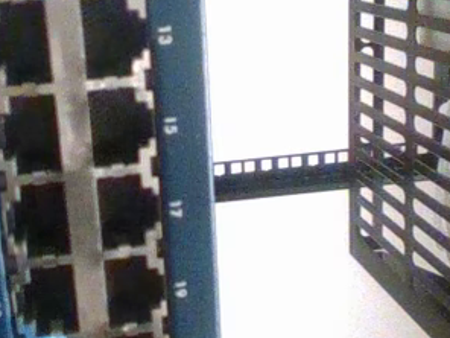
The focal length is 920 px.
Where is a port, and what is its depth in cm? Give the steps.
Pixel: (126, 206)
Opposite edges: (126, 177), (132, 245)
Apparent size = √((132 - 126)² + (245 - 177)²) = 68 px
Real size ≈ 1.2 cm
Depth = focal length × real size / apparent size = 920 × 1.2 / 68 = 16.2 cm
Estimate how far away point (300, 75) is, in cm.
195.3
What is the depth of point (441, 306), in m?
0.46
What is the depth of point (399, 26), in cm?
47.8
